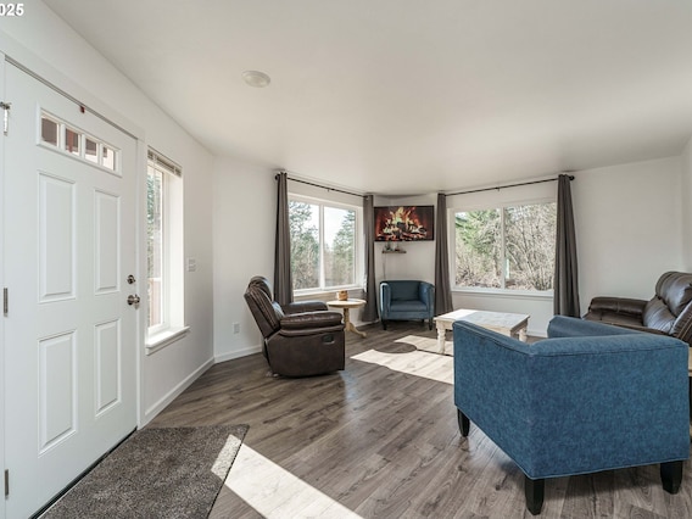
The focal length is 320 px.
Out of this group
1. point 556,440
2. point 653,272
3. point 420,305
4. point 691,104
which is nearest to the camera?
point 556,440

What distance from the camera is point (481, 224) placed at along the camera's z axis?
546 centimetres

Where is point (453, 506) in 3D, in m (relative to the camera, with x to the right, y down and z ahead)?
(0.52, 1.18, 1.53)

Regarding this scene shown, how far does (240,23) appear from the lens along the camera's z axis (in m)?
1.71

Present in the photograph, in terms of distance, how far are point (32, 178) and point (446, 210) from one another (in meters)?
5.33

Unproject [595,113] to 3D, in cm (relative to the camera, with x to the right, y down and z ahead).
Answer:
(214, -125, 270)

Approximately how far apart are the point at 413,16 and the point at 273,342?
9.14ft

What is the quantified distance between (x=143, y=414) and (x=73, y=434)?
0.64 m

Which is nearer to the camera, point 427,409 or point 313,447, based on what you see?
point 313,447

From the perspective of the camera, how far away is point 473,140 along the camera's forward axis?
333 centimetres

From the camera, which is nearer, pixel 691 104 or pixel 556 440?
pixel 556 440

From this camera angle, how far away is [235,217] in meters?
4.09

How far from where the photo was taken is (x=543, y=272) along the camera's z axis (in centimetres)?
482

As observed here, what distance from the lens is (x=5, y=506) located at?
4.68ft

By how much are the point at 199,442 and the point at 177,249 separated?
1.74 metres

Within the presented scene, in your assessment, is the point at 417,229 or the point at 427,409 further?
the point at 417,229

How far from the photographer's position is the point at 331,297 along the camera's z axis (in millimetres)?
5404

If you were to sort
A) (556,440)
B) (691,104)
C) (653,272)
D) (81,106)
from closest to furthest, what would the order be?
(556,440), (81,106), (691,104), (653,272)

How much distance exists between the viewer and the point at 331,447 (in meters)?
2.07

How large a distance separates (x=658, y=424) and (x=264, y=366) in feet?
10.8

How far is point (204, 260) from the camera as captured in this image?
11.9ft

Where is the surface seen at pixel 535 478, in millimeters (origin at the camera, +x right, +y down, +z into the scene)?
(842, 969, 1404)

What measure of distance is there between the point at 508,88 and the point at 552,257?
3.34m
